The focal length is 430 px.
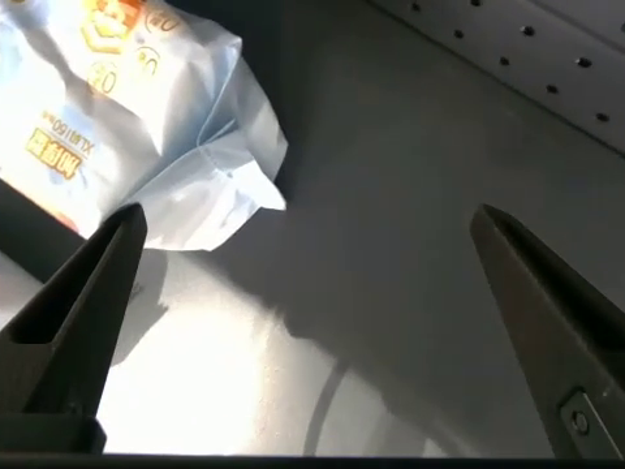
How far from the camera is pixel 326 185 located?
0.223 metres

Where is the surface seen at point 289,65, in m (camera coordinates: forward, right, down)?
(0.232, -0.013, -0.092)

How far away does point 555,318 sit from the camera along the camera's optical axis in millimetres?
88

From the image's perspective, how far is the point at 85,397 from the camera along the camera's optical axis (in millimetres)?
81

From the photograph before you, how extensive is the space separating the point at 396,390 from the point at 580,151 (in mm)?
152

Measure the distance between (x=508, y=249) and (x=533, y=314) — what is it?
17 mm

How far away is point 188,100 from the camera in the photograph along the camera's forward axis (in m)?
0.136

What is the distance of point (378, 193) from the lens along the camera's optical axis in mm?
223

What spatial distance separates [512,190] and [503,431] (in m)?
0.116

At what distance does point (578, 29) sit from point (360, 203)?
115 mm

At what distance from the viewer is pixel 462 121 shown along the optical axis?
0.229 metres

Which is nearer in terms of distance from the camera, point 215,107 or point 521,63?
point 215,107

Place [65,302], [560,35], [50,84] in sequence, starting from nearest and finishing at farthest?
[65,302]
[50,84]
[560,35]

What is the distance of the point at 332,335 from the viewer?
0.213 metres

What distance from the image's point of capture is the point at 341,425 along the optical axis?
0.208m

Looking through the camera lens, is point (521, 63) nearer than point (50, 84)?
No

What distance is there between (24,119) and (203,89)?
6.1cm

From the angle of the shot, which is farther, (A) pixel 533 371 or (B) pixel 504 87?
(B) pixel 504 87

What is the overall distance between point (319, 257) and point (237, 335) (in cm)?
5.7

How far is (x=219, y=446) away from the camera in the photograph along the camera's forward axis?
0.677 ft

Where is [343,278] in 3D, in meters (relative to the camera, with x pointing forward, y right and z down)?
(0.217, 0.015, 0.022)

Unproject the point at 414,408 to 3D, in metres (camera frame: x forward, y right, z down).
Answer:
(0.209, 0.048, 0.084)

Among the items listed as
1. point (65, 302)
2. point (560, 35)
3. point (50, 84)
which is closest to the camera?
point (65, 302)
